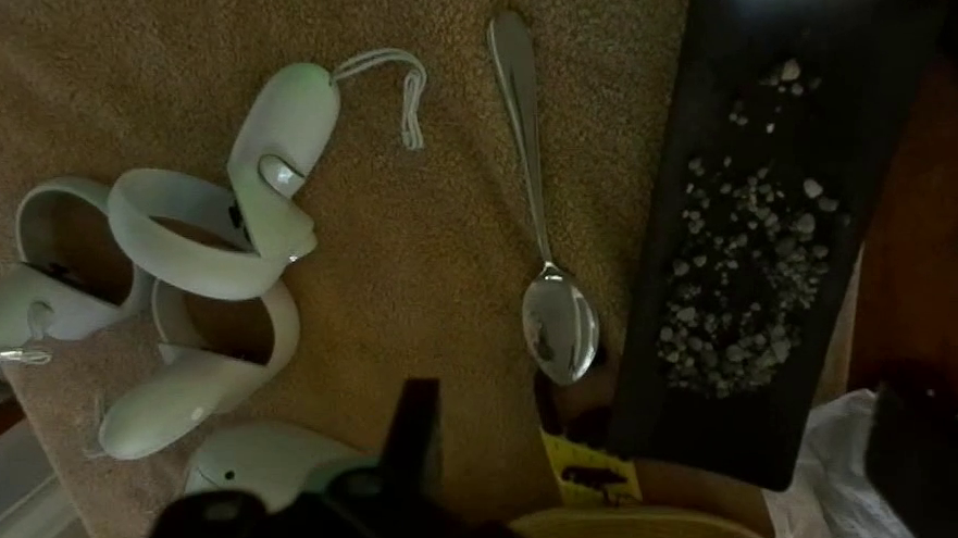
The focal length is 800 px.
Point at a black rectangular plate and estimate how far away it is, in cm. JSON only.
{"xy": [842, 16], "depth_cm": 33.2}
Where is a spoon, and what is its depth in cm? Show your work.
Position in the image: (557, 312)
Endpoints: (490, 20), (574, 382)
Size in the image = sqrt((574 - 490)^2 + (382 - 20)^2) = 372 px
Physical size: about 19.3 cm
Distance = focal length * physical size / size in the image = 800 * 19.3 / 372 = 41.5 cm
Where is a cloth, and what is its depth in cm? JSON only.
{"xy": [98, 60], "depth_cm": 45.7}
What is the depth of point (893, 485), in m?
0.150
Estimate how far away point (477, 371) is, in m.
0.479
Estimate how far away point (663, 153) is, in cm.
38.2
